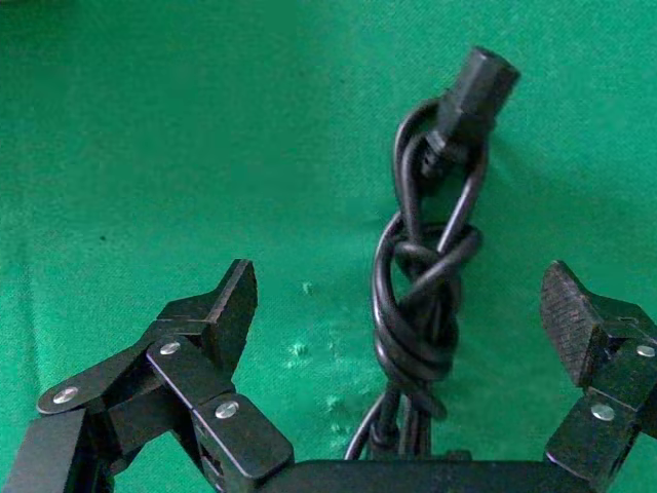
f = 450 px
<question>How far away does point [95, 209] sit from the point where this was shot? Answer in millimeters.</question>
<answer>About 237 millimeters.</answer>
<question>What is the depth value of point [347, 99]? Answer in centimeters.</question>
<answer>About 20.3 centimeters.</answer>
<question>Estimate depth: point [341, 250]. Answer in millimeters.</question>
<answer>About 211 millimeters.</answer>
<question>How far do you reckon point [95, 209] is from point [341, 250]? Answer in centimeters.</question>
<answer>About 12.7 centimeters.</answer>
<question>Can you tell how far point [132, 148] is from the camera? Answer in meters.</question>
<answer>About 0.228 meters.</answer>
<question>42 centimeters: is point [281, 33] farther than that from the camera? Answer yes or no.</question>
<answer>No.</answer>
